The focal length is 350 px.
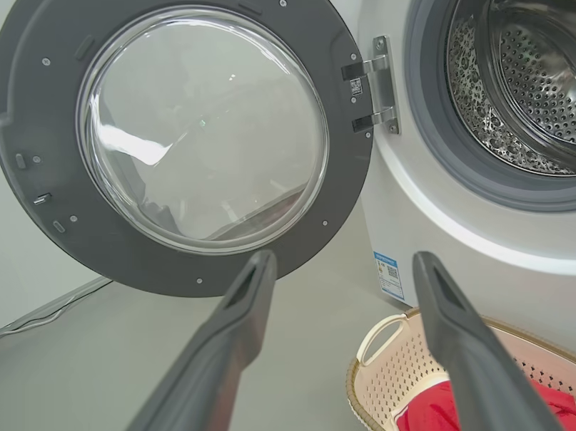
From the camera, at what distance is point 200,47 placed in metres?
0.399

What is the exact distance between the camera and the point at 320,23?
462 mm

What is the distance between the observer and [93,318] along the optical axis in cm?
106.9

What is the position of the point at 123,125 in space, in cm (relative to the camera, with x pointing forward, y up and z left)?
(41.4, 9.7, 18.0)

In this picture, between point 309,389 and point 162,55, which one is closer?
point 162,55

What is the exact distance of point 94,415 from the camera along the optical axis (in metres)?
0.714

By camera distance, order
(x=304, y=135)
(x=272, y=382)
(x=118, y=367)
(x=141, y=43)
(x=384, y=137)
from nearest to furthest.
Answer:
(x=141, y=43) < (x=304, y=135) < (x=384, y=137) < (x=272, y=382) < (x=118, y=367)

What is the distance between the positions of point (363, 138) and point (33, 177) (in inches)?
16.26

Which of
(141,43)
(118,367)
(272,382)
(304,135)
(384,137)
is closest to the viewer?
(141,43)

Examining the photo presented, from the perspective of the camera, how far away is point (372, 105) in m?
0.525

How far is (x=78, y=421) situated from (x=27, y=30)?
0.712 meters

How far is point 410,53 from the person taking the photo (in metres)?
0.466

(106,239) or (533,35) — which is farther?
(533,35)

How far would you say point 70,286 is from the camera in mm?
1123

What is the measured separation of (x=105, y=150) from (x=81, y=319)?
2.871 feet

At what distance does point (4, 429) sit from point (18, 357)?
28.4 cm

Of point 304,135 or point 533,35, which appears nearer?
point 304,135

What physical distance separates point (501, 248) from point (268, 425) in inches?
19.11

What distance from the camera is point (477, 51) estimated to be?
0.681 metres

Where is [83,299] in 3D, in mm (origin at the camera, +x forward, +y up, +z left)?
(1186, -277, 673)

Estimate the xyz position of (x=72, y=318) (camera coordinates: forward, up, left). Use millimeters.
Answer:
(1105, -319, 664)

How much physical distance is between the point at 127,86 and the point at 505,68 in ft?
2.207

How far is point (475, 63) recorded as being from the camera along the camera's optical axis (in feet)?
2.247
